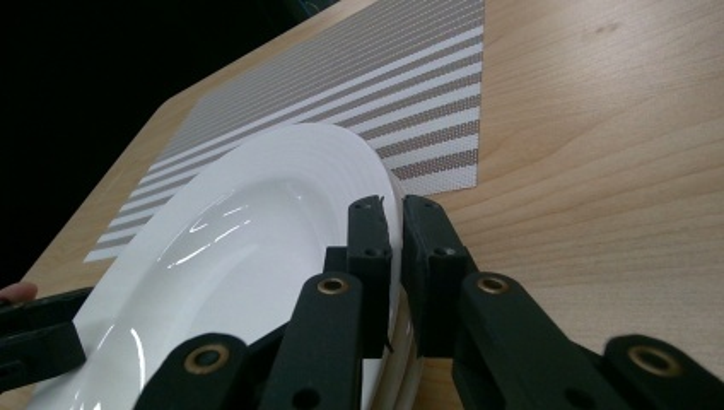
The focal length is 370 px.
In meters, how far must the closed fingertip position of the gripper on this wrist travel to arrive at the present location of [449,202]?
0.08

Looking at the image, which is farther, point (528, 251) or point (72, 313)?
point (72, 313)

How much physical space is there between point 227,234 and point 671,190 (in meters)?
0.21

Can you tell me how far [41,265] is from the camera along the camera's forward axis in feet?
1.70

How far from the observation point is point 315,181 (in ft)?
0.57

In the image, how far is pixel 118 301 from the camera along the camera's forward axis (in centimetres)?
21.0

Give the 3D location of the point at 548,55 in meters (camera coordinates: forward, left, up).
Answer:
(0.210, -0.107, 0.085)

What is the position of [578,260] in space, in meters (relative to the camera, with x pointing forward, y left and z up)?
(0.137, -0.080, -0.021)

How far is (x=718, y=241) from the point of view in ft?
0.39

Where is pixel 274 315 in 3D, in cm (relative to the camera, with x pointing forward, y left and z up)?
(17.5, 4.1, -5.2)

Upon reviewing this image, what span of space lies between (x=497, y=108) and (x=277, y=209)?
5.28 inches

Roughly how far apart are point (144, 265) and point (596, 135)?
0.819 feet

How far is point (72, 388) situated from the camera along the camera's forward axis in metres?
0.18

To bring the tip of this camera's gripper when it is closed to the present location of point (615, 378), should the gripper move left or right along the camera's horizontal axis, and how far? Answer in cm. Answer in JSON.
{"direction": "right", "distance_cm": 2.7}

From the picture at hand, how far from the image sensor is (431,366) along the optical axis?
0.438 feet

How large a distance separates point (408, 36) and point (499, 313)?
30.6 cm

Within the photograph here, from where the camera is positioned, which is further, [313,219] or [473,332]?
[313,219]

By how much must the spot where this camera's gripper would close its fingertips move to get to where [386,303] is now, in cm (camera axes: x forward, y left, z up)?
(-3.4, 0.3, -1.4)

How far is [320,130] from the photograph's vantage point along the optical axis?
0.19 meters

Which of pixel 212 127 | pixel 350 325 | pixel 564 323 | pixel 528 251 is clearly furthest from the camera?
pixel 212 127

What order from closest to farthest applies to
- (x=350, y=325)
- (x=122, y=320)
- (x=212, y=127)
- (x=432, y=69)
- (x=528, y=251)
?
(x=350, y=325), (x=528, y=251), (x=122, y=320), (x=432, y=69), (x=212, y=127)

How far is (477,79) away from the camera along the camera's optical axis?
23.2 centimetres

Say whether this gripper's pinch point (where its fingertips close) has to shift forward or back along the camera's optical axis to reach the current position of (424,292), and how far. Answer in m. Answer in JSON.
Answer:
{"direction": "back", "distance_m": 0.036}

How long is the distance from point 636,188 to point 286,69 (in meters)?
0.40

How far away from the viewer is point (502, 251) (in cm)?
15.5

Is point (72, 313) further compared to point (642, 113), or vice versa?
point (72, 313)

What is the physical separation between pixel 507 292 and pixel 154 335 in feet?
0.66
